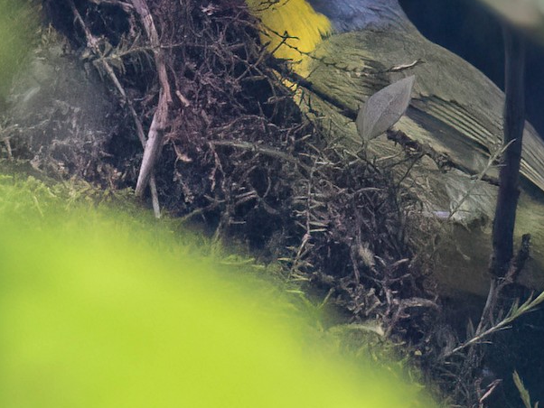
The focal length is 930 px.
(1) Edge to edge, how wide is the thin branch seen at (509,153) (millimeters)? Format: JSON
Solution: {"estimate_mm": 5}
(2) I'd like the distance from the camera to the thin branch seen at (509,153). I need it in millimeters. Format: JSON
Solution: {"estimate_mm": 219}
